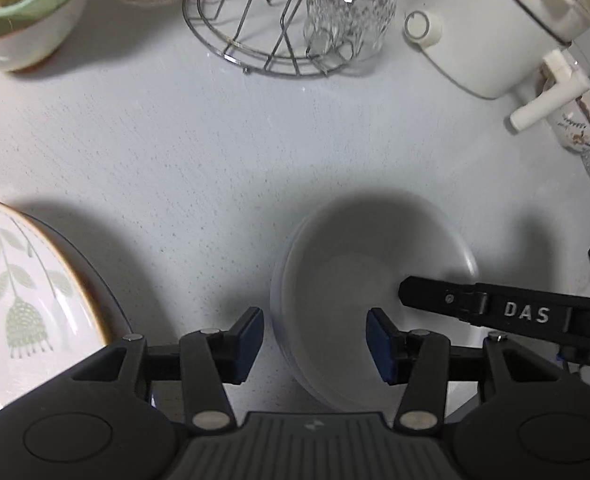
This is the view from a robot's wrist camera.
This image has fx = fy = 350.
Which sits in front relative to the camera, point (510, 11) or point (561, 317)? Tell me briefly.
Checking point (510, 11) against point (561, 317), the one with less depth is point (561, 317).

Camera-to-point (228, 252) range? No need to be exact. Tell me briefly.
Point (228, 252) sits 21 centimetres from the camera.

Taking depth into account, what's the distance between point (510, 11) and point (139, 311)? No need to be exact. Tell me briefly.
As the crow flies, point (510, 11) to point (139, 311) is 38 centimetres.

For point (437, 48) and point (328, 297), how much farther from the camera is the first? No need to be exact. Tell me briefly.
Point (437, 48) sits deeper in the scene than point (328, 297), by 13 centimetres.

